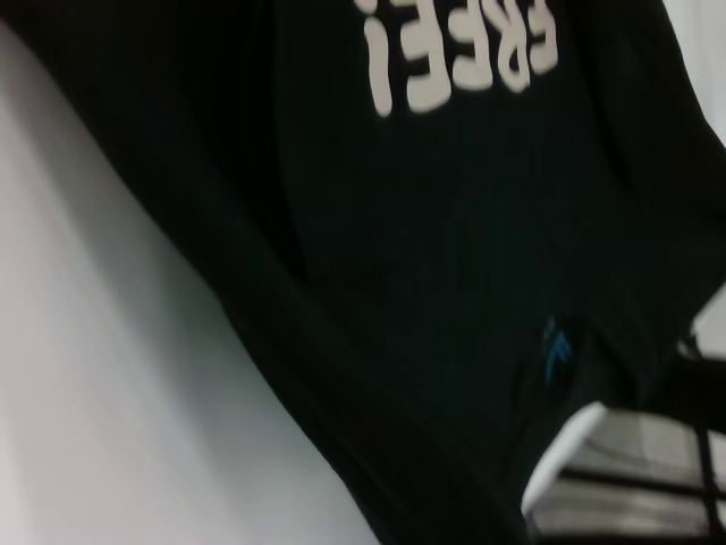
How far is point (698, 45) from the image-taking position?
1.865 feet

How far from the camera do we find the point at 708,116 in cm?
58.4
